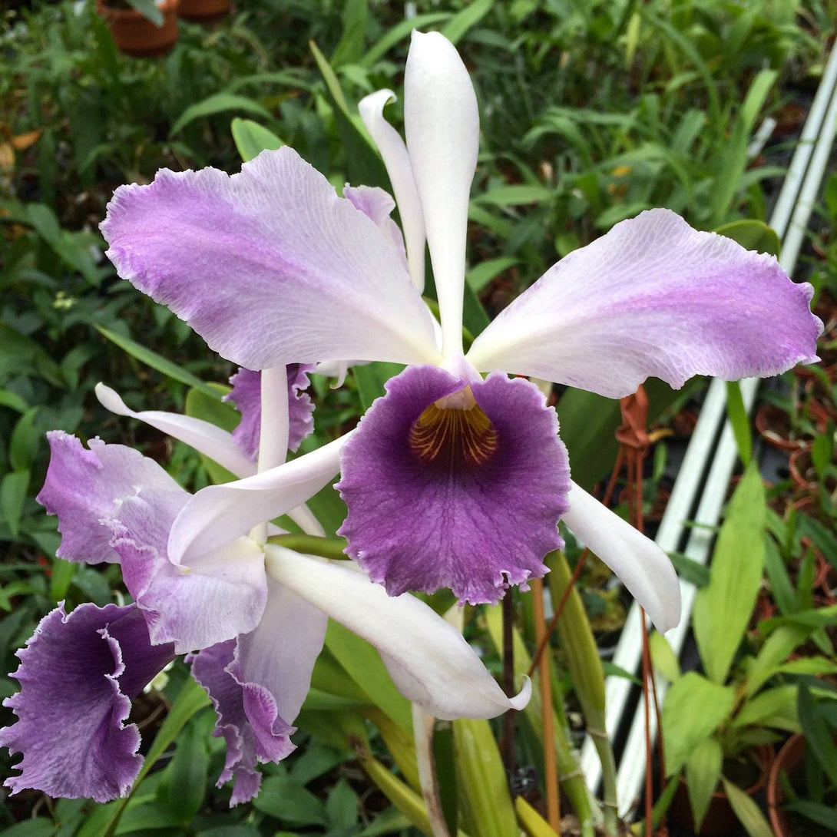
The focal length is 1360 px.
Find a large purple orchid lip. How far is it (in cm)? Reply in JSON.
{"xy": [454, 484], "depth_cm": 31.4}
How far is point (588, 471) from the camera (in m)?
0.415
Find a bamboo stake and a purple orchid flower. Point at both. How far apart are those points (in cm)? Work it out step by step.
Bamboo stake: pixel (547, 714), depth ~ 43.2 cm
Purple orchid flower: pixel (438, 415), depth ~ 32.8 cm
Difference in the image plane ~ 10.1 cm
Depth difference = 43.2 - 32.8 = 10.4 cm
Distance = sqrt(difference in the image plane**2 + depth difference**2) = sqrt(10.1**2 + 10.4**2) = 14.5 cm
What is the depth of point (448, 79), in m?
0.332
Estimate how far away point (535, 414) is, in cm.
30.8
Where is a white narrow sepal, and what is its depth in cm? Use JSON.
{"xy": [442, 164], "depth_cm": 33.4}
